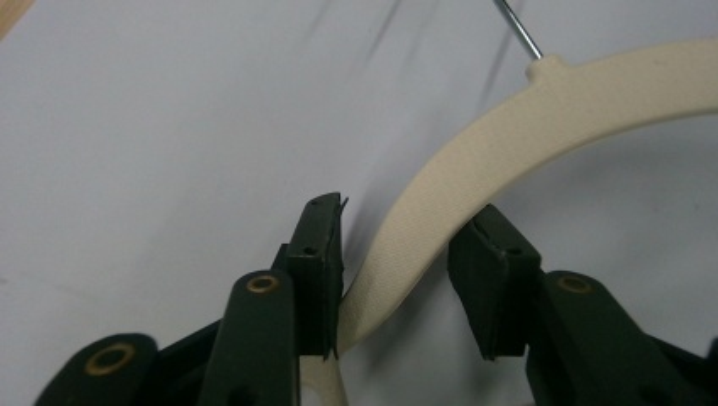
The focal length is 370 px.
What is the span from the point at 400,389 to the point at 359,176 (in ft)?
0.214

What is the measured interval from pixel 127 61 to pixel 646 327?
0.213 metres

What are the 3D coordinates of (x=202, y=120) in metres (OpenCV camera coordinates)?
(-0.062, -0.032, 0.144)

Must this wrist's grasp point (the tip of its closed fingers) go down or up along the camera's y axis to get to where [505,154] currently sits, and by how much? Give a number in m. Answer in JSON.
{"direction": "up", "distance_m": 0.017}

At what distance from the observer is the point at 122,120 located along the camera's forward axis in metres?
0.152

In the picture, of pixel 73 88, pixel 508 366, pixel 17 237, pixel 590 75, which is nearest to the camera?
pixel 590 75

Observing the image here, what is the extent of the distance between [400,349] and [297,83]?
0.331ft

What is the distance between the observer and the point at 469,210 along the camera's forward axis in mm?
75

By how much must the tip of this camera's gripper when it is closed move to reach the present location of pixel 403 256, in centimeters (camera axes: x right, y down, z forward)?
(0.0, 0.4, -3.3)

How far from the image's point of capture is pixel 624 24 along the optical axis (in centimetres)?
12.3

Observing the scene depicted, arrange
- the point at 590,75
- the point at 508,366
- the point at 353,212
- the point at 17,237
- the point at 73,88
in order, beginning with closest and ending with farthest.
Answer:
the point at 590,75 → the point at 508,366 → the point at 353,212 → the point at 17,237 → the point at 73,88

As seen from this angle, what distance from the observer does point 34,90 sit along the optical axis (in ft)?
0.552

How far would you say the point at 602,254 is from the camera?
0.332ft

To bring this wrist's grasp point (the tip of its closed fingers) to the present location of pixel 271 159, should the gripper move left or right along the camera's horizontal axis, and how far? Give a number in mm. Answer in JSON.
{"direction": "left", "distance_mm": 41}

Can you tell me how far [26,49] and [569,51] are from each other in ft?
0.792

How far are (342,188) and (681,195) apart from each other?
0.098m

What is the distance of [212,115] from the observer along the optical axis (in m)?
0.143

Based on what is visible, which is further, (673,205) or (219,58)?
(219,58)

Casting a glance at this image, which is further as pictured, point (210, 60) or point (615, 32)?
point (210, 60)

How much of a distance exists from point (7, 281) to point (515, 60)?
20.2 centimetres

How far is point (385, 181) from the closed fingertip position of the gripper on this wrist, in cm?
1.6

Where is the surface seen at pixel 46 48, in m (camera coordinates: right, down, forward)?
(-0.151, -0.075, 0.176)

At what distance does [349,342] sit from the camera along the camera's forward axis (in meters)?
0.091

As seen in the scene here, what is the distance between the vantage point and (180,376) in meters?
0.065

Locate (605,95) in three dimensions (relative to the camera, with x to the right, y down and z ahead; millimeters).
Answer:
(45, -20, 66)

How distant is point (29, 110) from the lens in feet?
0.540

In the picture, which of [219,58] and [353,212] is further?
[219,58]
